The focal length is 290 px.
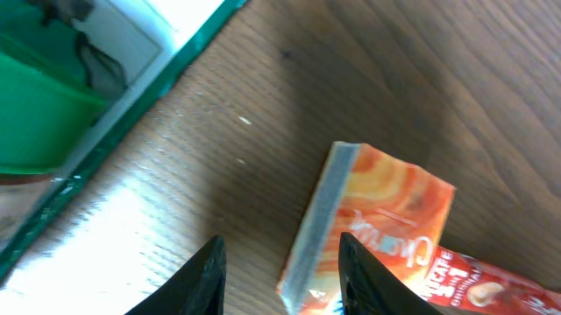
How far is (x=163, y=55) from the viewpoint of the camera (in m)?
0.11

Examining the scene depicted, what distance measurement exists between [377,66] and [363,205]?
7.0cm

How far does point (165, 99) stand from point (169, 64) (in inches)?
0.58

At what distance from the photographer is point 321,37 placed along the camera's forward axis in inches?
5.22

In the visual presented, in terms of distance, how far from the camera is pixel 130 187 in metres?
0.11

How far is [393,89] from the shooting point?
143 millimetres

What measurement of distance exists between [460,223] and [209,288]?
143mm

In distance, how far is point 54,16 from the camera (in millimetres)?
94

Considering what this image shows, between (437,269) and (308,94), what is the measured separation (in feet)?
0.35

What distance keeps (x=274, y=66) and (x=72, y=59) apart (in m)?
0.08

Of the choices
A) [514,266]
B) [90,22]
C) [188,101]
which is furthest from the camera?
[514,266]

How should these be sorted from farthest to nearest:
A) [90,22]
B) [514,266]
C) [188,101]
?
[514,266] > [188,101] > [90,22]

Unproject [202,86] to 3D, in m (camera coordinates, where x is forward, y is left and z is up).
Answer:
(0.120, 0.032, 0.030)

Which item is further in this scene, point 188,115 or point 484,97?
point 484,97

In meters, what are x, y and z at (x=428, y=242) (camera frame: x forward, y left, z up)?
(0.132, -0.070, -0.041)

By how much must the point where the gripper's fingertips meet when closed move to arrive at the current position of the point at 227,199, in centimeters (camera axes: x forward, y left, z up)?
(2.9, 2.2, 1.6)

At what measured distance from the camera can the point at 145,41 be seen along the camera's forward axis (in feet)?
0.34

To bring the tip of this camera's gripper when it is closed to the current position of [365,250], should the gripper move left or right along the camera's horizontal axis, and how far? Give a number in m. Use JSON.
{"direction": "right", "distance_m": 0.025}

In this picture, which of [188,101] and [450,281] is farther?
[450,281]

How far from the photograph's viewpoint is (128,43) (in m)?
0.10

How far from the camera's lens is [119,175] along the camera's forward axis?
0.368 feet

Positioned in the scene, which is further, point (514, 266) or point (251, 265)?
point (514, 266)

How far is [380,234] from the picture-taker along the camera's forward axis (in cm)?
12.3

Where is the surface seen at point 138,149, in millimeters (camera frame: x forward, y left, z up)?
(114, 56, 3)

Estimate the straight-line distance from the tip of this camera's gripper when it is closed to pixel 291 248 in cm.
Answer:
3.8

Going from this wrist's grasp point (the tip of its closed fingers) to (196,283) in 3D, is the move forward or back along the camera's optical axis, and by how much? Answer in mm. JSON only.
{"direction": "back", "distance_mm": 26}
